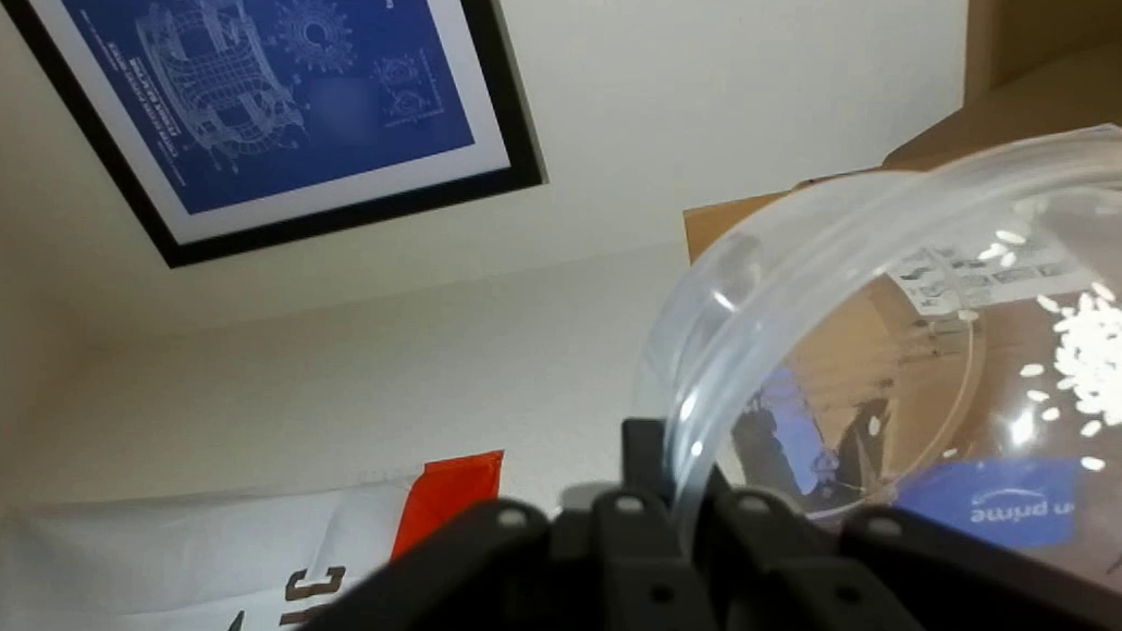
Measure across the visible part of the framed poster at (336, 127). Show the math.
Real size ≈ 77.7 cm
Edge pixels: (82, 127), (527, 127)
Size in pixels = 527 − 82 = 445 px
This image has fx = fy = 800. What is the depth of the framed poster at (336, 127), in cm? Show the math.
Distance from the camera = focal length × real size / size in pixels = 800 × 77.7 / 445 = 139.7 cm
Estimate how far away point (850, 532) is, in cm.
12.2
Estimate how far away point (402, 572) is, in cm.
10.8
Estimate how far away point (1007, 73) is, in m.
1.11
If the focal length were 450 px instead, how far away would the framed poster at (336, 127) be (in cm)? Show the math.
Distance from the camera = focal length × real size / size in pixels = 450 × 77.7 / 445 = 78.6 cm
